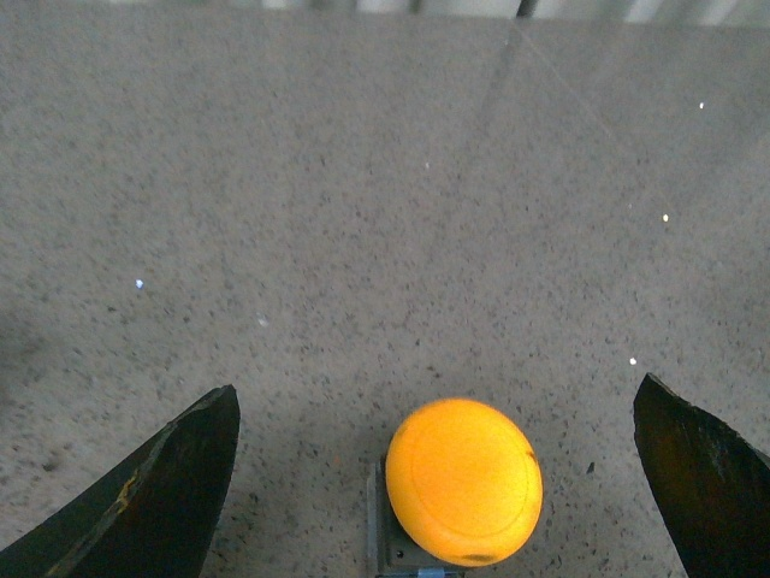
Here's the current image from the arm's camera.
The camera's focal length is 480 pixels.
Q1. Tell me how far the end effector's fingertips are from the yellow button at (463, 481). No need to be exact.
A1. 2 cm

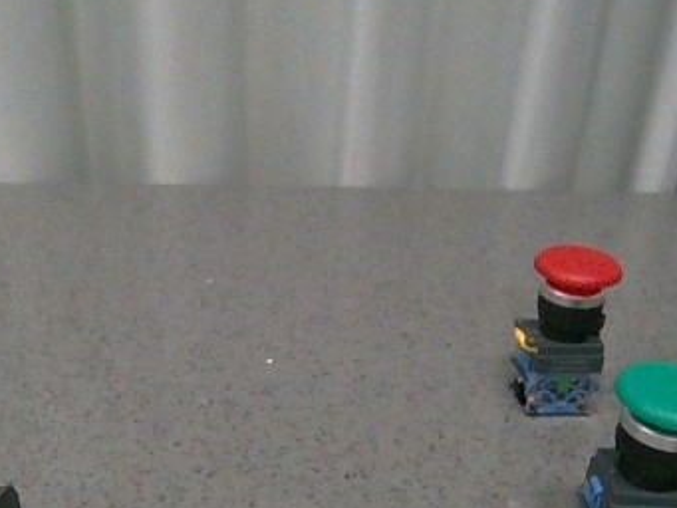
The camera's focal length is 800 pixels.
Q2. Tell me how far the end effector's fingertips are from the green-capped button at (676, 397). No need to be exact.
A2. 21 cm

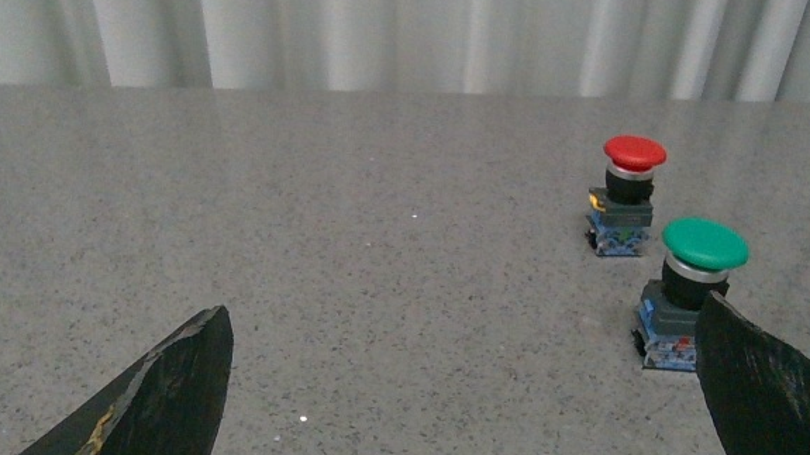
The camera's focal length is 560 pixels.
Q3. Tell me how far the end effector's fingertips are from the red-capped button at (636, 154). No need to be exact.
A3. 29 cm

